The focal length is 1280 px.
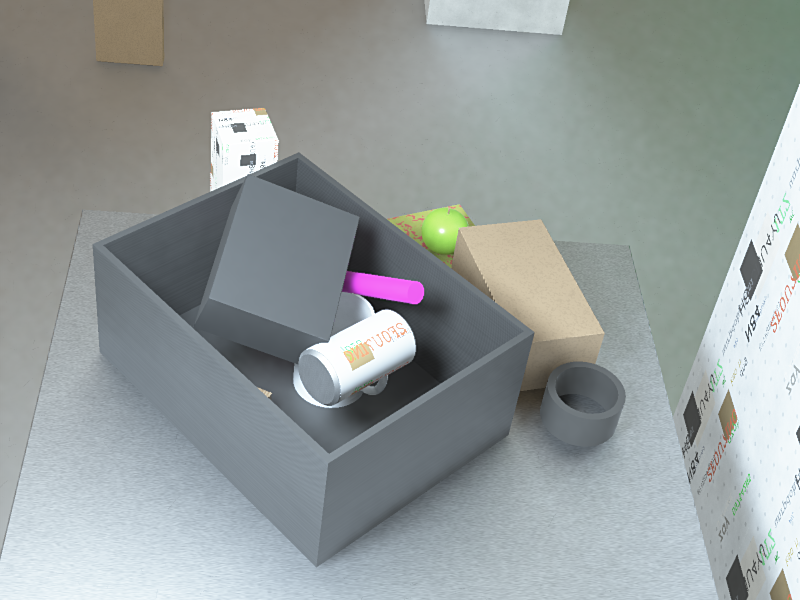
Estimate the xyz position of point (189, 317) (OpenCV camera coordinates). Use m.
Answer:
(-0.262, 0.022, 1.595)

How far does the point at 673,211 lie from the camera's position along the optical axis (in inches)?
124.09

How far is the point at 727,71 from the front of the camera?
3671mm

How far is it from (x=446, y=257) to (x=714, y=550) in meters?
0.584

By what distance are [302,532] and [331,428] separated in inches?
7.04

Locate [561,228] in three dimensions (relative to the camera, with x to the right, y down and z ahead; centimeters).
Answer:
(38.5, -17.1, 305.3)

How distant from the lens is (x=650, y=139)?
3372mm

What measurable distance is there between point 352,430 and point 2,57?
221.2 centimetres

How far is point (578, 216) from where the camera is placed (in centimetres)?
309.4

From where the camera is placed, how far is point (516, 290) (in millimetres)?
1575

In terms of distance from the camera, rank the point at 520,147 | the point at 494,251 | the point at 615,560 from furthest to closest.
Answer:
the point at 520,147
the point at 494,251
the point at 615,560

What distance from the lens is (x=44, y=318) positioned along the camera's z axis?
2.641 metres

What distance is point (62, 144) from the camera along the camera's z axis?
307.5 centimetres

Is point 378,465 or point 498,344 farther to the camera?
point 498,344

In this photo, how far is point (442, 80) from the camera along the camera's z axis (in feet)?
11.380

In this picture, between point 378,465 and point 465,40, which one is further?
point 465,40

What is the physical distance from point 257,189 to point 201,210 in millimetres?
123
